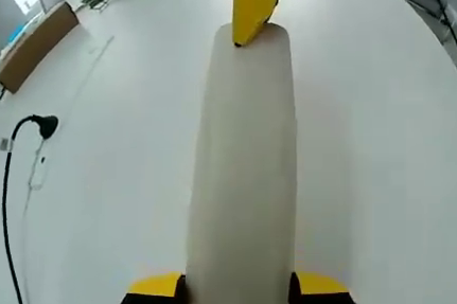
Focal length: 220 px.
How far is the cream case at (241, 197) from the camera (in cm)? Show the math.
Actual span ≈ 5.4 cm
Edges: (191, 196), (295, 200)
Span in the image = √((295 − 191)² + (200 − 196)²) = 104 px
Depth = focal length × actual span / span in the image = 220 × 5.4 / 104 = 11.4 cm
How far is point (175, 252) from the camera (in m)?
0.16
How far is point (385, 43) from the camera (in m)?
0.21
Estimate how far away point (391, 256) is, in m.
0.13
